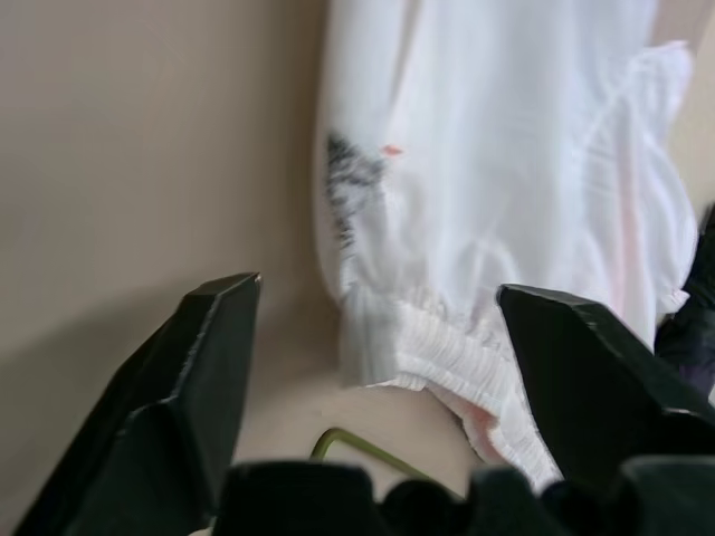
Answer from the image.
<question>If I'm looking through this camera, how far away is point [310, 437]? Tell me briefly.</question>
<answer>Estimated at 13.8cm.</answer>
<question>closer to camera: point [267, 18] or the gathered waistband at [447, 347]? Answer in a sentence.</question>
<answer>The closer one is point [267, 18].</answer>
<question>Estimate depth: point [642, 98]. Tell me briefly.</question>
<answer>Depth: 24.9cm.</answer>
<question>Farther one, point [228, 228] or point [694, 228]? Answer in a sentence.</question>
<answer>It's point [694, 228].</answer>
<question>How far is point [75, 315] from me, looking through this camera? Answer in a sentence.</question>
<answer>The camera is 9.9cm from point [75, 315].</answer>
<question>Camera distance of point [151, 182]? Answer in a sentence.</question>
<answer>The camera is 10.5cm from point [151, 182].</answer>
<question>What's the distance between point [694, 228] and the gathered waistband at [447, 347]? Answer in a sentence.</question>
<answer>My estimate is 25.5cm.</answer>
